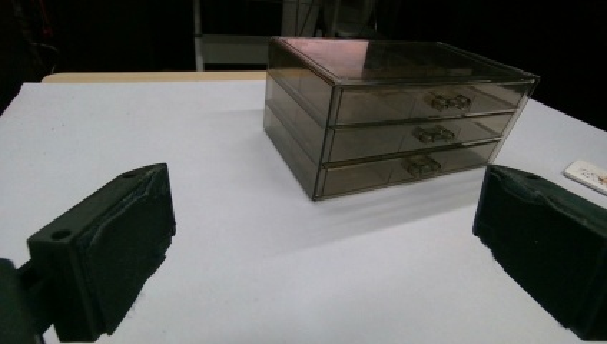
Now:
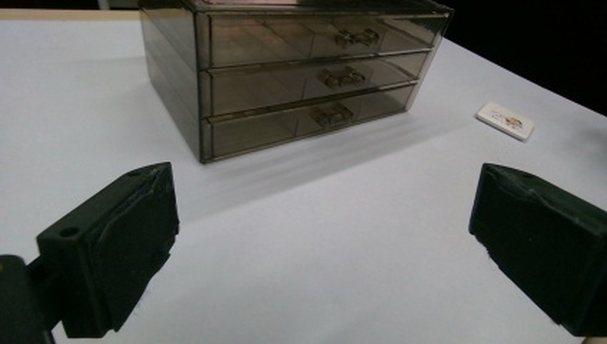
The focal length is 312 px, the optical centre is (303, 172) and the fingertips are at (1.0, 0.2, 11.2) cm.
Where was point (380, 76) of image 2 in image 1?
[466, 134]
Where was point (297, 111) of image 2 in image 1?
[392, 161]
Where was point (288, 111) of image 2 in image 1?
[386, 161]
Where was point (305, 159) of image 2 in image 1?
[399, 203]
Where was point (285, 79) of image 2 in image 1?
[387, 135]
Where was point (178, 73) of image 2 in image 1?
[297, 126]
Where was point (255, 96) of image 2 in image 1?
[363, 148]
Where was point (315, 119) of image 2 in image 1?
[406, 169]
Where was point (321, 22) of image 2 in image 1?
[422, 90]
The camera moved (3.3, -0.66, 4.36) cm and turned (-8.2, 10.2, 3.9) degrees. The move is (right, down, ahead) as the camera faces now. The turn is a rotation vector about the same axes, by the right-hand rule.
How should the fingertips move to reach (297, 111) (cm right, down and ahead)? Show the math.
In image 1: (392, 161)
Lens distortion: small
With the camera's turn undone = (392, 161) rotated by (8.2, -10.2, -3.9) degrees = (333, 113)
Parallax in x = 333 − 297 = 36 px
Pixels from centre = 333 − 303 = 30 px
Depth = (focal length × move right − pixels from centre × move ahead) ÷ parallax = (312 × 3.3 − 30 × 4.36) ÷ 36 = (1029.6 − 130.8) ÷ 36 = 898.8 ÷ 36 = 25.0 cm
Right of the camera = (x − centre x) × depth ÷ focal length = (297 − 303) × 25.0 ÷ 312 = -0.5 cm
Down from the camera = (y − centre y) × depth ÷ focal length = (111 − 172) × 25.0 ÷ 312 = -4.9 cm
From the fingertips = (right, down, depth) − fingertips = (-0.5, -4.9, 25.0) − (1.0, 0.2, 11.2) = (-1.5, -5.1, 13.8) cm
Between the fingers? no
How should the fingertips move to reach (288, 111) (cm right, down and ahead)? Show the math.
In image 1: (386, 161)
Lens distortion: small
With the camera's turn undone = (386, 161) rotated by (8.2, -10.2, -3.9) degrees = (327, 113)
Parallax in x = 327 − 288 = 39 px
Pixels from centre = 327 − 303 = 24 px
Depth = (focal length × move right − pixels from centre × move ahead) ÷ parallax = (312 × 3.3 − 24 × 4.36) ÷ 39 = (1029.6 − 104.64) ÷ 39 = 924.96 ÷ 39 = 23.7 cm
Right of the camera = (x − centre x) × depth ÷ focal length = (288 − 303) × 23.7 ÷ 312 = -1.1 cm
Down from the camera = (y − centre y) × depth ÷ focal length = (111 − 172) × 23.7 ÷ 312 = -4.6 cm
From the fingertips = (right, down, depth) − fingertips = (-1.1, -4.6, 23.7) − (1.0, 0.2, 11.2) = (-2.1, -4.8, 12.5) cm
Between the fingers? no
